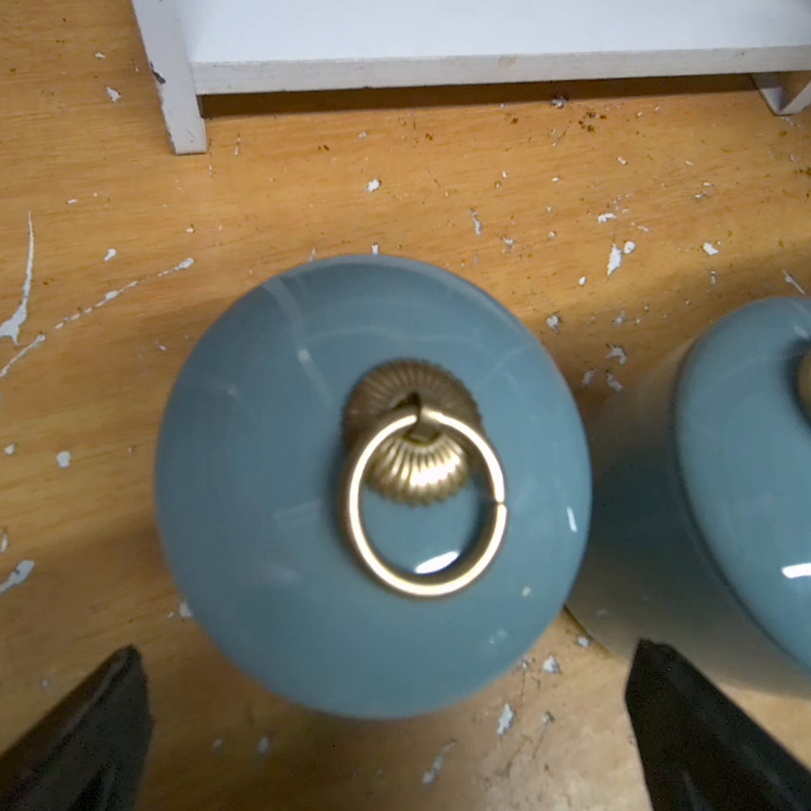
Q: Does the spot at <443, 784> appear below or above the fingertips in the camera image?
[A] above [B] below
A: [B] below
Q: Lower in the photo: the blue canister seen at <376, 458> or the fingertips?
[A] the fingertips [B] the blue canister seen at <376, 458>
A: [A] the fingertips
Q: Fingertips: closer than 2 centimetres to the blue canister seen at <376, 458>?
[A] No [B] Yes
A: [A] No
